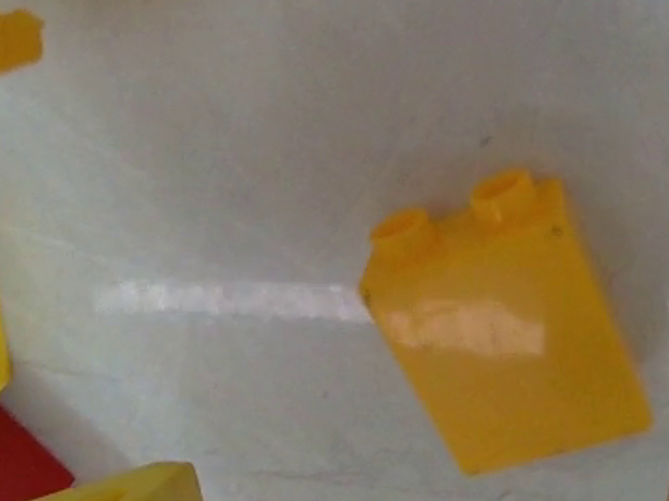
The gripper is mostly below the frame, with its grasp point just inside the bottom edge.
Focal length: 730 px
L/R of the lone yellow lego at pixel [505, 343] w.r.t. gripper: Right
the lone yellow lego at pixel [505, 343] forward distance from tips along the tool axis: 18 mm
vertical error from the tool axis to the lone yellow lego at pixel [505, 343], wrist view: 12 mm up
